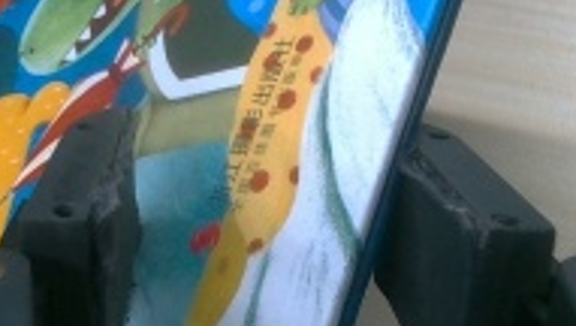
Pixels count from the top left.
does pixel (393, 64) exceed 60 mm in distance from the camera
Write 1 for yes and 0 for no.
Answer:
1
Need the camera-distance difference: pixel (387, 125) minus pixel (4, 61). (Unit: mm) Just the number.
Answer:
-81
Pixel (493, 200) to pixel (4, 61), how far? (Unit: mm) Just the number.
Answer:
135
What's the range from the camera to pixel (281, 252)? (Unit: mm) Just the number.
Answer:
83
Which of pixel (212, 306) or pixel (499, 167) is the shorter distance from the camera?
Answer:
pixel (212, 306)
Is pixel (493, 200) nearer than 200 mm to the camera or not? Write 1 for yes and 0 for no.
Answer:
1
